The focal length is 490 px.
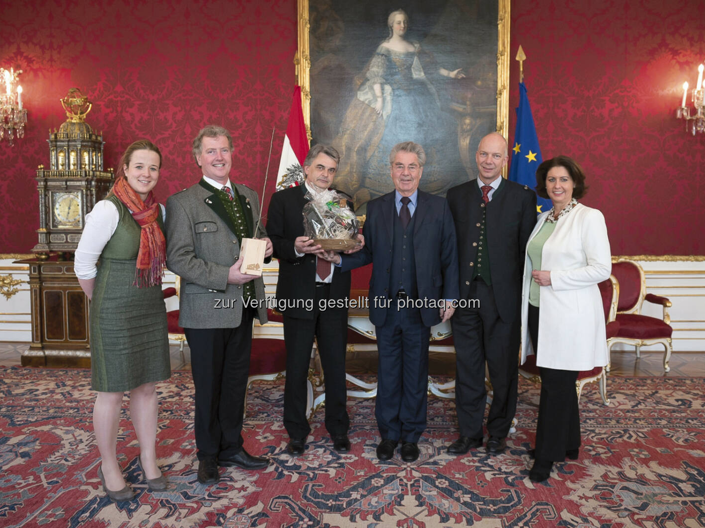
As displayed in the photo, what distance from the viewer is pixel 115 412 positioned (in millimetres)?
2495

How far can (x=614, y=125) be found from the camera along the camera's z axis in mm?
5564

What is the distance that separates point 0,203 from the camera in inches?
233

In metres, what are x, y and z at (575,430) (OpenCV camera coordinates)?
(1.35, 1.02, 2.96)

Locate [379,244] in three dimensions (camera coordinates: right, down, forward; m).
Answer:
(0.17, -0.12, 2.98)

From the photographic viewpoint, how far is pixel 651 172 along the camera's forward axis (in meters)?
5.59

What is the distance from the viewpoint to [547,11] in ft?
18.0

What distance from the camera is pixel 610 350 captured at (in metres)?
5.49

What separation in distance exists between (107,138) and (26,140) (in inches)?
38.8

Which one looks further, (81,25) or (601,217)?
(81,25)

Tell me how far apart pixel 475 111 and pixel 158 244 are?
13.4 feet

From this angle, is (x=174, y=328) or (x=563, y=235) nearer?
(x=563, y=235)

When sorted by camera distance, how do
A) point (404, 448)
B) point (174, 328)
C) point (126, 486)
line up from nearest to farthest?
point (126, 486), point (404, 448), point (174, 328)

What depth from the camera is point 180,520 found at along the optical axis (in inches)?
92.9

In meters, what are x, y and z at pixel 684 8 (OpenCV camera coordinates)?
(3.74, -2.88, 5.48)

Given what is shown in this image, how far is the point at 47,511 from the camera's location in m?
2.43

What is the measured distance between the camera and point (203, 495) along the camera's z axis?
2587mm

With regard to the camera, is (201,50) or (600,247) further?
(201,50)

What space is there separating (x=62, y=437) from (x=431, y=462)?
8.14 ft

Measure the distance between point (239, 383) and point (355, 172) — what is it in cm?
333

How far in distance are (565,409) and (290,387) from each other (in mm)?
1595

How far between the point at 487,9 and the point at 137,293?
4.87m

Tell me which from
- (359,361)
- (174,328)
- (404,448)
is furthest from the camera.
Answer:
(359,361)
